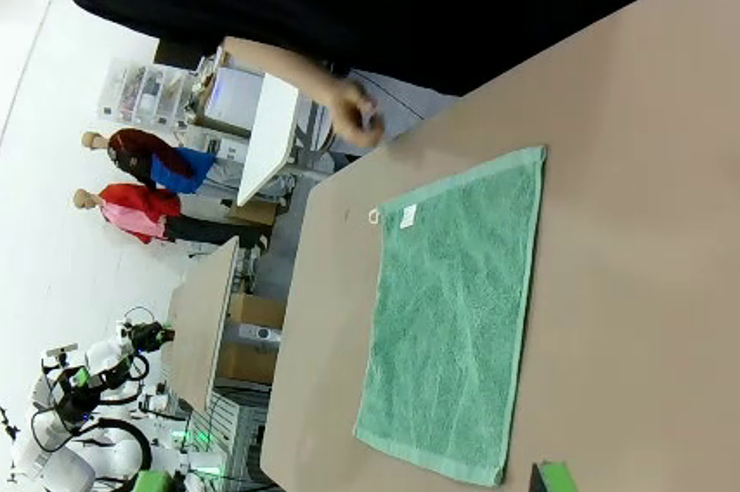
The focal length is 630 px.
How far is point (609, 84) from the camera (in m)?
0.514
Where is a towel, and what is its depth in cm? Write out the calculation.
Pixel: (454, 317)
Opposite edges: (425, 469), (463, 173)
Size in the image = √((463 - 425)² + (469 - 173)²) = 298 px
Physical size ≈ 34.8 cm
Depth = focal length · physical size / size in the image = 630 · 34.8 / 298 = 73.6 cm
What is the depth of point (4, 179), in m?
4.515
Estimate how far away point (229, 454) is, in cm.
213.6
